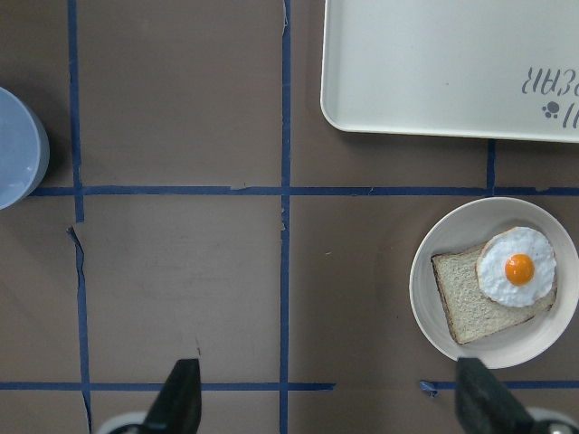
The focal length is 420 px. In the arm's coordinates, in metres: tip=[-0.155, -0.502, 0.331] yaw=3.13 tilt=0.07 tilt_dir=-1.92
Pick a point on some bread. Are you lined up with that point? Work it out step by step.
Bread: pixel (475, 316)
Where the gripper would land: (298, 254)
Offset right in the picture ~ 0.203 m
Offset up in the picture ~ -0.077 m
Picture right, in the arm's axes = (cos(yaw), sin(yaw)) = (cos(3.13), sin(3.13)) = (-1.000, 0.012)
Picture up, in the arm's axes = (-sin(yaw), cos(yaw)) = (-0.012, -1.000)
Move = offset right * picture right + offset up * picture up = 0.203 * (-1.000, 0.012) + (-0.077) * (-0.012, -1.000) = (-0.202, 0.079) m
Target = tip + move = (-0.155, -0.502) + (-0.202, 0.079) = (-0.357, -0.423) m
Distance to move = sqrt((-0.202)**2 + 0.079**2) = 0.217 m
Lined up (within 0.02 m)? 0.217 >= 0.02, so no
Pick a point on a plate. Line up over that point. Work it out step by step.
Plate: pixel (475, 221)
Where the gripper would land: (298, 254)
Offset right in the picture ~ 0.206 m
Offset up in the picture ~ 0.034 m
Picture right, in the arm's axes = (cos(yaw), sin(yaw)) = (cos(3.13), sin(3.13)) = (-1.000, 0.012)
Picture up, in the arm's axes = (-sin(yaw), cos(yaw)) = (-0.012, -1.000)
Move = offset right * picture right + offset up * picture up = 0.206 * (-1.000, 0.012) + 0.034 * (-0.012, -1.000) = (-0.206, -0.032) m
Target = tip + move = (-0.155, -0.502) + (-0.206, -0.032) = (-0.361, -0.534) m
Distance to move = sqrt((-0.206)**2 + (-0.032)**2) = 0.208 m
Lined up to begin with (within 0.02 m)? 0.208 >= 0.02, so no
